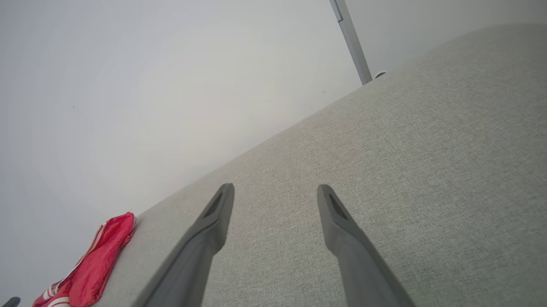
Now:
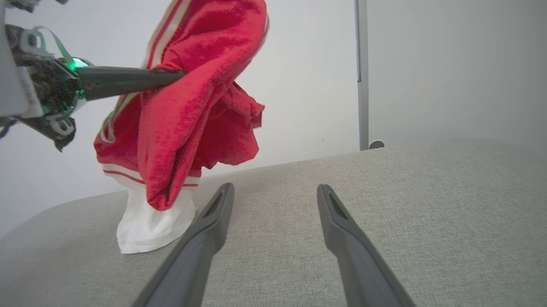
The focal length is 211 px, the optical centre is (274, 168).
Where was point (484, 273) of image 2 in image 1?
[472, 149]
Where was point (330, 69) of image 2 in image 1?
[307, 20]
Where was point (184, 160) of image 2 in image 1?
moved
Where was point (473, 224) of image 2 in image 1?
[462, 113]
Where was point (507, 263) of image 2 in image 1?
[494, 135]
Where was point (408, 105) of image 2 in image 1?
[399, 24]
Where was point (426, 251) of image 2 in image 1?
[418, 150]
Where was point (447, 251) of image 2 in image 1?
[437, 143]
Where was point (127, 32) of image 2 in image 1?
[121, 62]
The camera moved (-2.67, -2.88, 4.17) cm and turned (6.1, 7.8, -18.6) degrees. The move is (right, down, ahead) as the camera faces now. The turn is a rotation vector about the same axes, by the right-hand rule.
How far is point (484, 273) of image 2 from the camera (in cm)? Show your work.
Same point in image 1: (472, 149)
Lens distortion: too large to triangulate
Depth ≈ 16.5 cm
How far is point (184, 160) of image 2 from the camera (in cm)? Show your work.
Same point in image 1: it moved, so can't triangulate
Depth ≈ 18.5 cm
